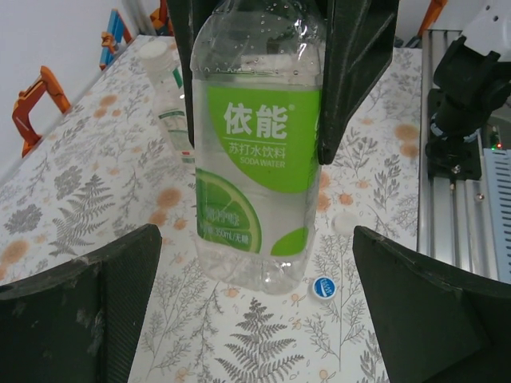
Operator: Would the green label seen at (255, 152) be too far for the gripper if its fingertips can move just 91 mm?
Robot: no
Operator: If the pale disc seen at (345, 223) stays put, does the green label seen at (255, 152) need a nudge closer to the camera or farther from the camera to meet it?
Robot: farther
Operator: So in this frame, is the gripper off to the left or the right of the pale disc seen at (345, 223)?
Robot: left
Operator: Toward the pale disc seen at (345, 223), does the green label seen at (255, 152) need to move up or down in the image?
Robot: down
